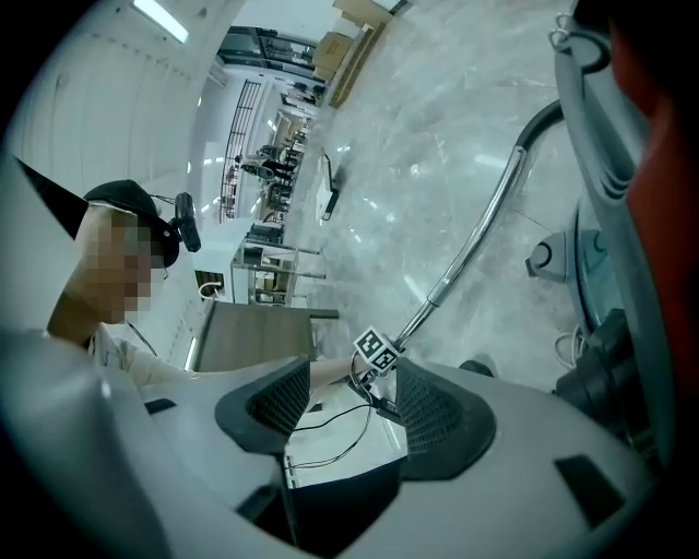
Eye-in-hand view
Measured in 3D, the distance from the spot at (x=329, y=214) to the spot at (x=497, y=361) is 152.4 centimeters.
The real-world distance between the spot at (x=288, y=337) and the spot at (x=482, y=253) is approximately 84.3 centimeters.
The distance from the spot at (x=416, y=135) to the spot at (x=271, y=359) is 118.3 centimeters.
In the depth comparison of the spot at (x=482, y=253) and the spot at (x=497, y=361), the closer one is the spot at (x=497, y=361).
Of the spot at (x=271, y=359) and the spot at (x=329, y=214), the one in front from the camera's view is the spot at (x=271, y=359).
